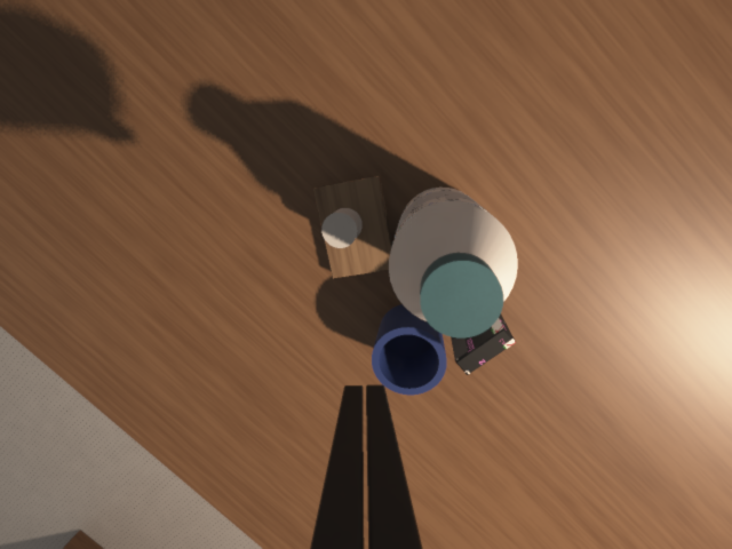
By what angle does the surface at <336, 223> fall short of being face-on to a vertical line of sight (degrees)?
0°

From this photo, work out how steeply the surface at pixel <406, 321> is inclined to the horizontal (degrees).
90°

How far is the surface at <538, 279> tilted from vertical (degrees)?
90°

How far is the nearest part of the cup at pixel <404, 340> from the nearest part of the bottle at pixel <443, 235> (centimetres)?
3 centimetres

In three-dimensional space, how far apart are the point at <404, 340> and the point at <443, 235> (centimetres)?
16 centimetres

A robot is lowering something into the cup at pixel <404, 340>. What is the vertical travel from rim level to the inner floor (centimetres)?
4 centimetres

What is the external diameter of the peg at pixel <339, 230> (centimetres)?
2 centimetres

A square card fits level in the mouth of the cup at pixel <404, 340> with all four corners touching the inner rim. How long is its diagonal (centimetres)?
4 centimetres

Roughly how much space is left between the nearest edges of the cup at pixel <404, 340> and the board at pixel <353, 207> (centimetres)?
3 centimetres

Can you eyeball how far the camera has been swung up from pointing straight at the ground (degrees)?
18°

